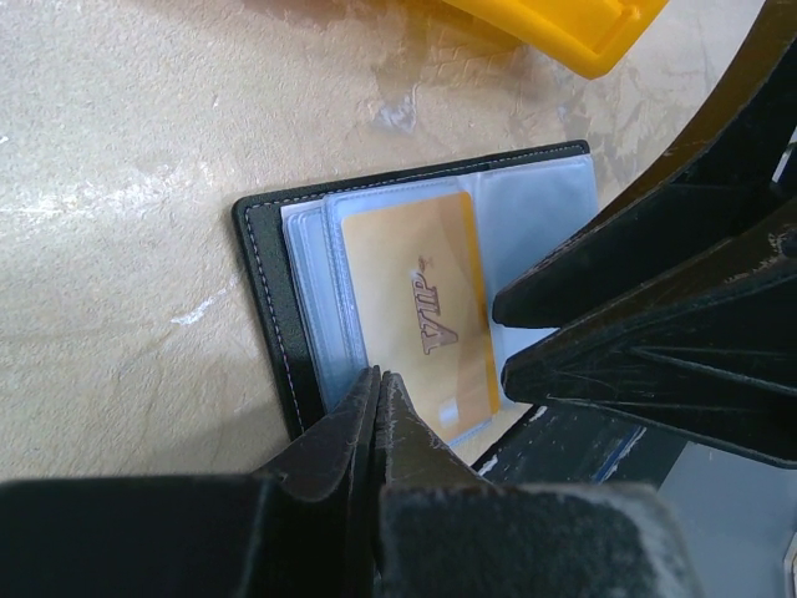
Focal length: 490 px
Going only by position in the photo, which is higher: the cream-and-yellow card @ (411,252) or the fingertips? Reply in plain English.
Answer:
The cream-and-yellow card @ (411,252) is higher in the photo.
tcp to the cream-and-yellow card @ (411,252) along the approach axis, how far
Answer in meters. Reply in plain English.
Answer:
Depth-wise, along the approach, the cream-and-yellow card lies in front of the fingers by 0.036 m.
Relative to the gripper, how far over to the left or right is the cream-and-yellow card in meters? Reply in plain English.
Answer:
The side offset from the fingertips to the cream-and-yellow card works out to 0.010 m to the right.
